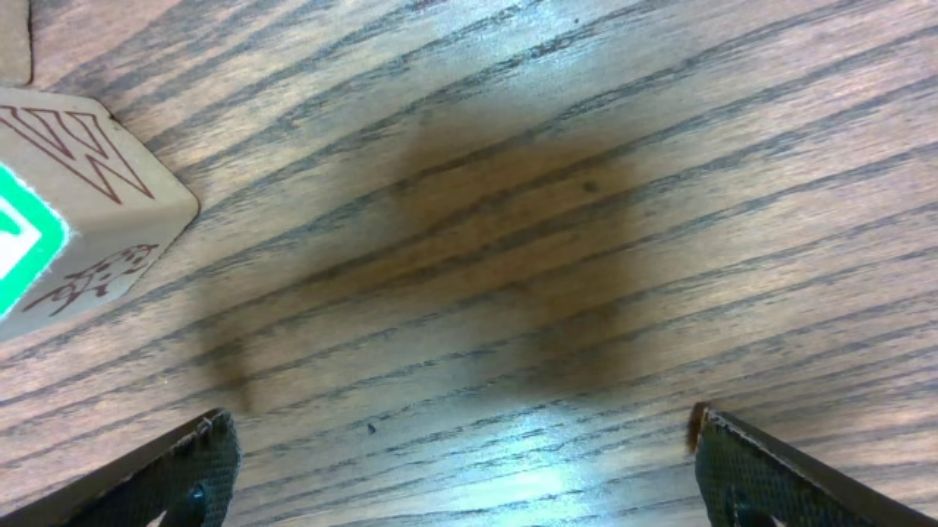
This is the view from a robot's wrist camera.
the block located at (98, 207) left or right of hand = left
